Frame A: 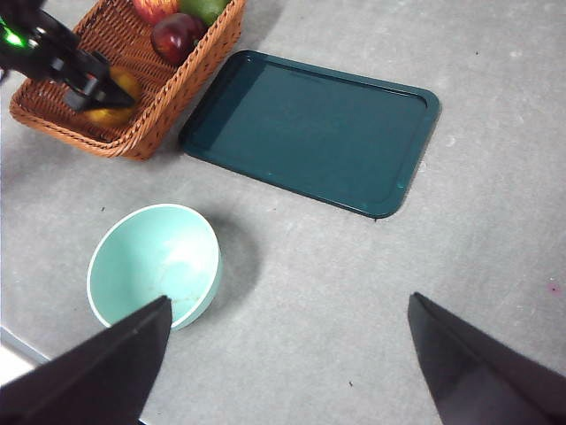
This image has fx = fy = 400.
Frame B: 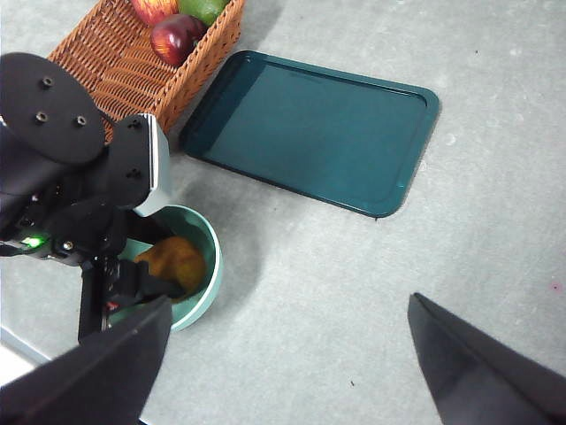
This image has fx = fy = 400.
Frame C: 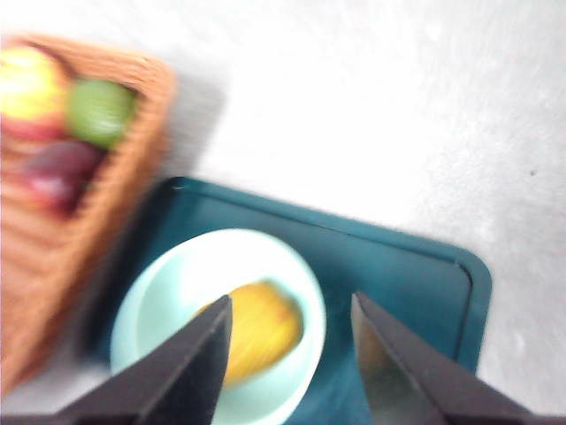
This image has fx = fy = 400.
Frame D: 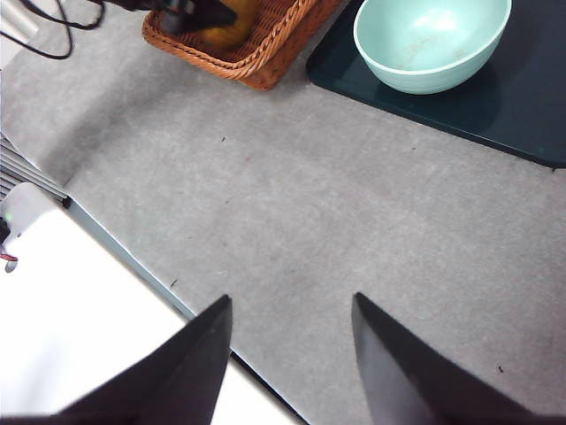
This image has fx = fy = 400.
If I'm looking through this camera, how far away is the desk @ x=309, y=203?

approximately 36 cm

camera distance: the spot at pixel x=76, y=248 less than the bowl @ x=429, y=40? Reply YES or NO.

NO

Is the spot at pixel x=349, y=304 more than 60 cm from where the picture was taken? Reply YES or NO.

NO

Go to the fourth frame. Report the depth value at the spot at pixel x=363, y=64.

approximately 40 cm

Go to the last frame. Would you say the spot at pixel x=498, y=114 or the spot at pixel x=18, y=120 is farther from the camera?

the spot at pixel x=18, y=120

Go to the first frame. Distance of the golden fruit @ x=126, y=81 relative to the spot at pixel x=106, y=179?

approximately 12 cm

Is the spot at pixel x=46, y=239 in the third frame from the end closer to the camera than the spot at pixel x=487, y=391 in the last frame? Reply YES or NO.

NO

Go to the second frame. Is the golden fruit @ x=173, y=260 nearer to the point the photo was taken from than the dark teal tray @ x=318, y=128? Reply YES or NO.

YES

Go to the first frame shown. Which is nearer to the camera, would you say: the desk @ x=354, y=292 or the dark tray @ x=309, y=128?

the desk

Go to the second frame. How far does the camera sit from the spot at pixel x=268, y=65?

approximately 50 cm

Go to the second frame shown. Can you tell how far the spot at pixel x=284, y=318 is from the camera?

approximately 36 cm

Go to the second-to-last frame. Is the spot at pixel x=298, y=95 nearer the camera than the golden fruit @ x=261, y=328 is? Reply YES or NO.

NO

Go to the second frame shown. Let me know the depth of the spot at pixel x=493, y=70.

approximately 44 cm

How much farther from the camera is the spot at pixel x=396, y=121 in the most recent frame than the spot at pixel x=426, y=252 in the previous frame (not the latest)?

8 cm

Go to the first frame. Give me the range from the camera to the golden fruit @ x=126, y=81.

approximately 47 cm

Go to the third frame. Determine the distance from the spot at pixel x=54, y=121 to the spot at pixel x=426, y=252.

approximately 31 cm

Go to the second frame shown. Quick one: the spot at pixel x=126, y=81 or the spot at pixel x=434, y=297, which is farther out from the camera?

the spot at pixel x=126, y=81

